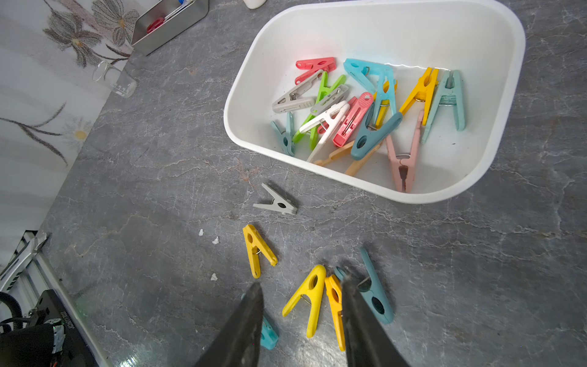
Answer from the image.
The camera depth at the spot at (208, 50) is 0.40 m.
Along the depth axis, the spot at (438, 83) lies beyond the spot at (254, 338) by 0.12 m.
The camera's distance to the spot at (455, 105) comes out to 0.20 m.
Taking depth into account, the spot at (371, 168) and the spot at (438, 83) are 0.10 m apart.
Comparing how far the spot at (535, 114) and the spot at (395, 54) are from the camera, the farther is the spot at (395, 54).
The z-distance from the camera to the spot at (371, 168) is 0.22 m.
